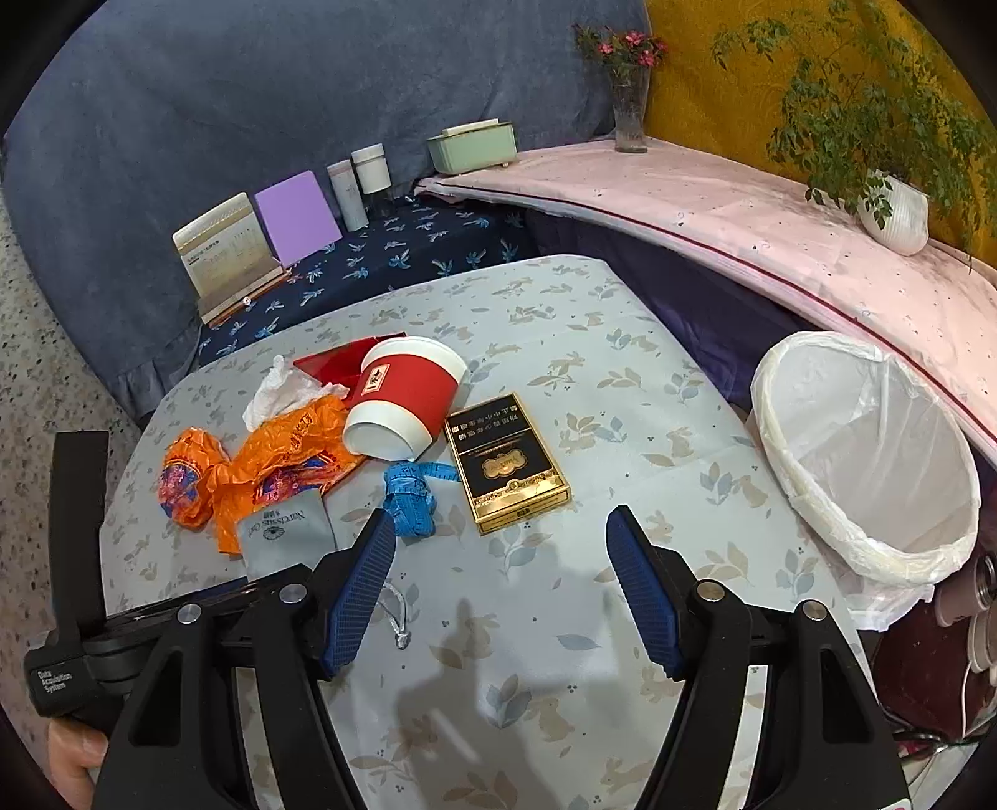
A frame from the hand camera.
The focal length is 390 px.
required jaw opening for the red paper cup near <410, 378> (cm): 6.4
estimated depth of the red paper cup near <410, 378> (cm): 24.8
